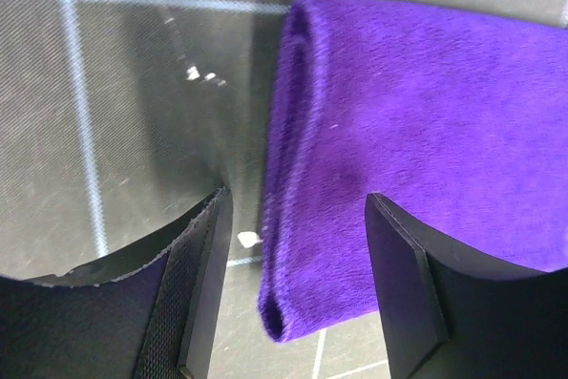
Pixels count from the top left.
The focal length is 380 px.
What is the fingertip distance to the towel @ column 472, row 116, in mm?
Answer:
84 millimeters
